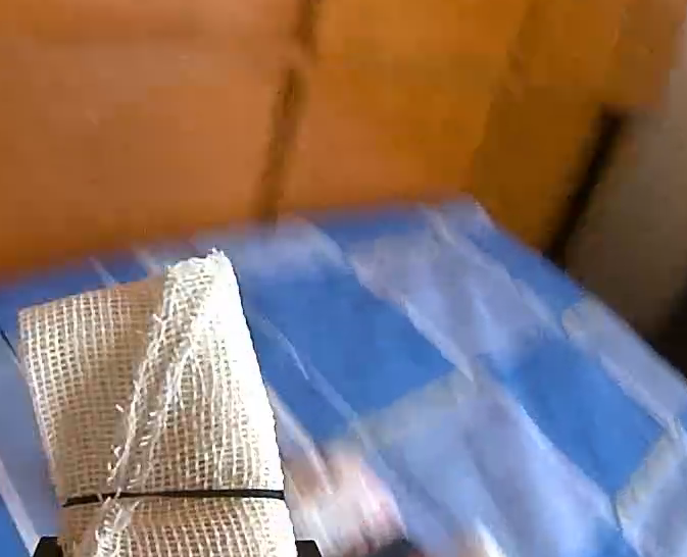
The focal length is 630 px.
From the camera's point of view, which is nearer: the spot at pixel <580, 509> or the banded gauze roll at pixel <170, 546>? The banded gauze roll at pixel <170, 546>
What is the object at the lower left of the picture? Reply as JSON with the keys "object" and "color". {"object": "woven mesh fabric held by a thin black band", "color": "cream"}
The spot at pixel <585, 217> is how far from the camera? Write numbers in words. One hundred twenty-two centimetres
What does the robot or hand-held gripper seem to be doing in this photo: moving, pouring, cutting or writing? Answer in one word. Moving
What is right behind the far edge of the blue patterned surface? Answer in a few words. an orange-brown, wood-like panel
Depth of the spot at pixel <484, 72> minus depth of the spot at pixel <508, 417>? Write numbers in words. Twenty-nine centimetres
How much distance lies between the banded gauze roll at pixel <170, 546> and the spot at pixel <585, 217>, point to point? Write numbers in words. One hundred twenty-five centimetres
